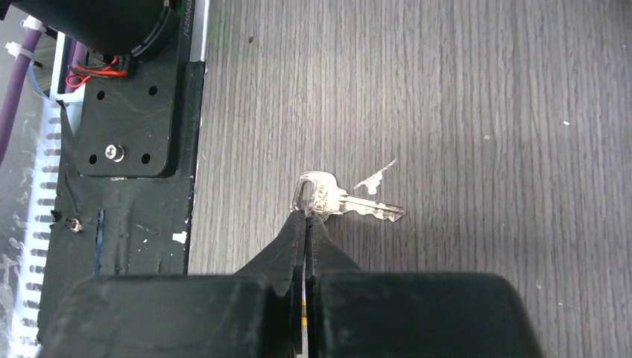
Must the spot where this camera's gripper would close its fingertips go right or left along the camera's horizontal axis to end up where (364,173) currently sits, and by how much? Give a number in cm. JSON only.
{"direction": "right", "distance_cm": 2.8}

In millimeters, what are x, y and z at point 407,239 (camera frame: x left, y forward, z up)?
(-43, 145, -26)

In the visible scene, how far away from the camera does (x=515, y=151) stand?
137 millimetres

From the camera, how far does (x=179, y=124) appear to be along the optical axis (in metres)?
0.186

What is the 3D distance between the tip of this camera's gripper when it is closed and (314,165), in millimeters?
30

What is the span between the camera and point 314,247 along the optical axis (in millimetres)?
101

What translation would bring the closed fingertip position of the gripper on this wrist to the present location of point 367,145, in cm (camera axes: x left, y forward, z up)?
(-3.0, 0.7, 3.6)

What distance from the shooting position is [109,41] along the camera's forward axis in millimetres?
172

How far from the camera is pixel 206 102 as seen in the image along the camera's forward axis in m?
0.187

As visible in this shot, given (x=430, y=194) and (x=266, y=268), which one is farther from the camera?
(x=430, y=194)

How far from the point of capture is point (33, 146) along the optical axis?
0.221 metres

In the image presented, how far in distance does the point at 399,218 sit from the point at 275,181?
0.212 feet

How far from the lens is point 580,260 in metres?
0.125

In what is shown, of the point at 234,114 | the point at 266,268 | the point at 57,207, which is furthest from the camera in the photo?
the point at 57,207

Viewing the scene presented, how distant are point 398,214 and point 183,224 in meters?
0.116

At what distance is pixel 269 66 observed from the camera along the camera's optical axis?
17.7 cm

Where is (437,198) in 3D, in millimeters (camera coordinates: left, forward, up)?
(-56, 144, -7)

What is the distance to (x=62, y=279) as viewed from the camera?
0.646ft

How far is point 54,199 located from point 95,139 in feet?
0.180

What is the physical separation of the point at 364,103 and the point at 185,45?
114mm

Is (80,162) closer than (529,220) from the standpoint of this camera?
No

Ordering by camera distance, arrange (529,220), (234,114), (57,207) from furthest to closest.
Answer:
(57,207)
(234,114)
(529,220)

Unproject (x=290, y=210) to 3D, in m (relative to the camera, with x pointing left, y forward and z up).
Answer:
(0.011, 0.163, -0.014)

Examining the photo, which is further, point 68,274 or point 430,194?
point 68,274

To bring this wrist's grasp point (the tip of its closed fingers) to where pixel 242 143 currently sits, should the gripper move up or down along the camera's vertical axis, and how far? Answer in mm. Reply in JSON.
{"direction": "up", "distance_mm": 40}

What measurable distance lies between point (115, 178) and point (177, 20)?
0.102 metres

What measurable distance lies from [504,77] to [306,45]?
0.320 ft
